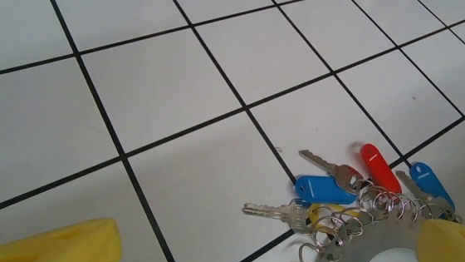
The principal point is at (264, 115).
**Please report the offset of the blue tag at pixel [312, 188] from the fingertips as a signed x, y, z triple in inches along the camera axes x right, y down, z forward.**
1.3, 0.7, 5.6

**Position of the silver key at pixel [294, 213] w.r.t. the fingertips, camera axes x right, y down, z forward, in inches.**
0.8, 1.4, 5.3

